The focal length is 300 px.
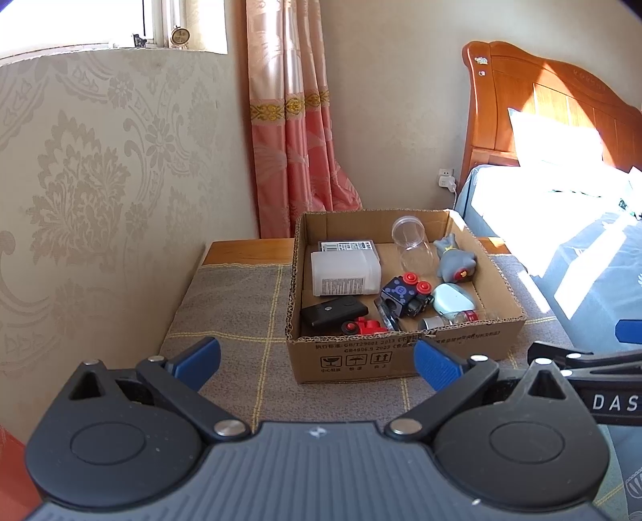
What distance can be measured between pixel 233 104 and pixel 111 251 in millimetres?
565

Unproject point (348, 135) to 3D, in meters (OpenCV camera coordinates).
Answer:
(0.147, -0.634, 1.313)

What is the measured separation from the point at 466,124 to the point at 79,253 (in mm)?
1597

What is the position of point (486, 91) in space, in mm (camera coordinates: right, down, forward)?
(761, -801, 1008)

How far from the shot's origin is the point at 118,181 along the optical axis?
0.863 ft

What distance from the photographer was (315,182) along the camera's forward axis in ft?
3.56

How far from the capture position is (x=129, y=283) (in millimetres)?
293

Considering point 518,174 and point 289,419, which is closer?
point 289,419

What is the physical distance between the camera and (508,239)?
0.94 m

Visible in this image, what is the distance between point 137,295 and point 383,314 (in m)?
0.29

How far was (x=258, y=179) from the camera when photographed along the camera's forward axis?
88.5 cm

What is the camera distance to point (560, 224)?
76.3cm

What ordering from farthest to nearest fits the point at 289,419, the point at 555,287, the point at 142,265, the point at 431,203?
the point at 431,203, the point at 555,287, the point at 142,265, the point at 289,419

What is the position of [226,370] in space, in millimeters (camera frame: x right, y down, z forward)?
(-101, 114, 312)

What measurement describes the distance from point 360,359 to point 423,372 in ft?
0.51

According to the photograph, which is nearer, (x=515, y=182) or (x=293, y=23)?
(x=293, y=23)

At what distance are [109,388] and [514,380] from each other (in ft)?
0.41

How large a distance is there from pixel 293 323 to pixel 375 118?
127.7cm

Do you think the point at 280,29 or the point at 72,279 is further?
the point at 280,29

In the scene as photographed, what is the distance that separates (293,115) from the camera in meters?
0.76

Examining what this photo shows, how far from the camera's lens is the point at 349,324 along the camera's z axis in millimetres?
311

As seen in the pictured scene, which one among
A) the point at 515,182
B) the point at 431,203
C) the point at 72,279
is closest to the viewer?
the point at 72,279

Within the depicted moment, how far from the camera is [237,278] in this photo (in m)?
0.44
